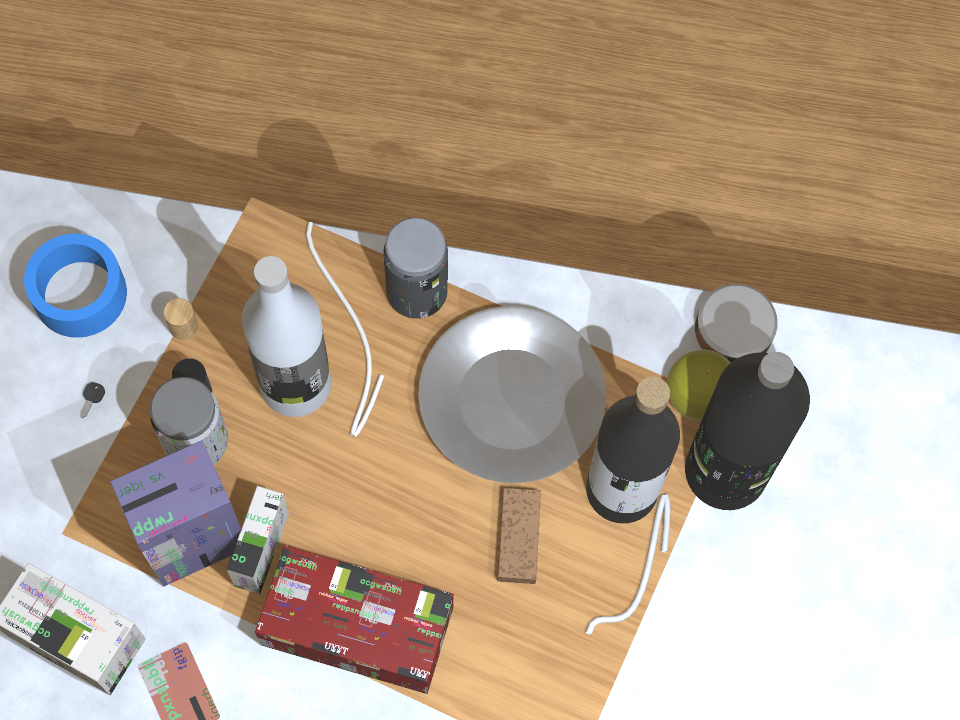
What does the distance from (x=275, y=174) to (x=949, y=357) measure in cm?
112.3

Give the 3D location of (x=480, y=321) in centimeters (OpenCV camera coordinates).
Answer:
(0.1, -4.1, 195.0)

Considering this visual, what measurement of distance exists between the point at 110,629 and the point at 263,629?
14.7cm

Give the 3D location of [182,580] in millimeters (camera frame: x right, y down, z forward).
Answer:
(-304, 226, 1864)

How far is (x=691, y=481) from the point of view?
1.894 m

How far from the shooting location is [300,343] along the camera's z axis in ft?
5.748

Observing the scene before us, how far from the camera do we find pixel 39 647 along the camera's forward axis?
176.0 centimetres

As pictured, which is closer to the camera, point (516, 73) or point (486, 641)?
point (486, 641)

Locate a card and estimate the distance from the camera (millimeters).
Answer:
(178, 686), 1826 millimeters

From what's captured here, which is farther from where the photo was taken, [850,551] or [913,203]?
[913,203]

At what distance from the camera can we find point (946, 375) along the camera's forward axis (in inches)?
77.14

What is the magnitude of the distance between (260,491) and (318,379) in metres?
0.131

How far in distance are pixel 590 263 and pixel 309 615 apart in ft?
3.302

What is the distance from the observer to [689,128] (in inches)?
107.76

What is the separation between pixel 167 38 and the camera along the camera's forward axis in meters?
2.774

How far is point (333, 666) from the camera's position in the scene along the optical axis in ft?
6.018

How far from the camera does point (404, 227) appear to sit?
1.867m

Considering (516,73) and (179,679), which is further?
(516,73)
